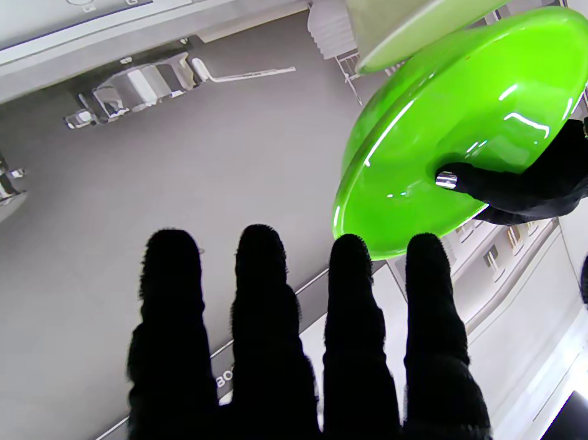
(1) What depth does the camera see pixel [537, 248] at?
Solution: about 0.718 metres
(2) What depth does the camera see pixel [217, 284] at?
Solution: about 0.434 metres
(3) What depth does the camera see pixel [5, 209] at?
Solution: about 0.373 metres
(4) What depth does the camera see pixel [313, 25] at?
Solution: about 0.469 metres
